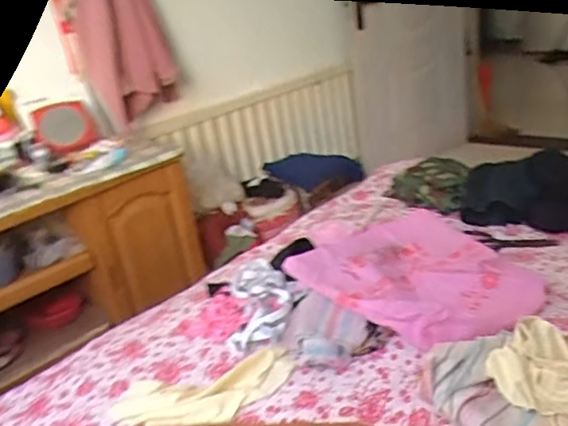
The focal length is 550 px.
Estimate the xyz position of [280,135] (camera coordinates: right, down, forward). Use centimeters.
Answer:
(-1.6, -34.4, 245.5)

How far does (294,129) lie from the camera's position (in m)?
2.500

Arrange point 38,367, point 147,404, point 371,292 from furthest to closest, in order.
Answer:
point 38,367 > point 371,292 > point 147,404

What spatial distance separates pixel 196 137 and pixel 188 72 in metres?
0.296

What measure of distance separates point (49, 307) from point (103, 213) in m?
0.303

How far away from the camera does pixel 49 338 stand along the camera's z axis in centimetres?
155.5

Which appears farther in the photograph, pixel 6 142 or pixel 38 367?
pixel 6 142

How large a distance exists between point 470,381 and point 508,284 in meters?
0.302

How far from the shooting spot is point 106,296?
1586 millimetres

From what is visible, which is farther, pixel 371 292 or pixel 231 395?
pixel 371 292

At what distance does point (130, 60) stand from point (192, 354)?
1220 millimetres

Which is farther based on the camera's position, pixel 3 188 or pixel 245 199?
pixel 245 199

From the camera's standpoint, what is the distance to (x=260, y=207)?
2.148 meters

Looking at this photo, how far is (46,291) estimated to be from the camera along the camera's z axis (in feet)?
5.010

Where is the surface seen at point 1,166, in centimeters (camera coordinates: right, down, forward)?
(-85.1, -14.0, 166.9)

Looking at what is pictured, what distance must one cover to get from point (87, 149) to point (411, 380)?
126.9cm

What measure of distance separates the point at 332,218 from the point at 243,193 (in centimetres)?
69.6

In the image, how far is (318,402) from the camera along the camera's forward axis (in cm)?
82.2

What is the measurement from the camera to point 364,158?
2779 millimetres

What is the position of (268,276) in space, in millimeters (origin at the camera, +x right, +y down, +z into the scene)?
(-31, 127, 1110)

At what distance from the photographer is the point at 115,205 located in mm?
1564

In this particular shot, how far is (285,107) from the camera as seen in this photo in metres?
2.379

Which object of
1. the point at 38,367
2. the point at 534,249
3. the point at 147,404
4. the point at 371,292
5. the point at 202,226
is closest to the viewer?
the point at 147,404
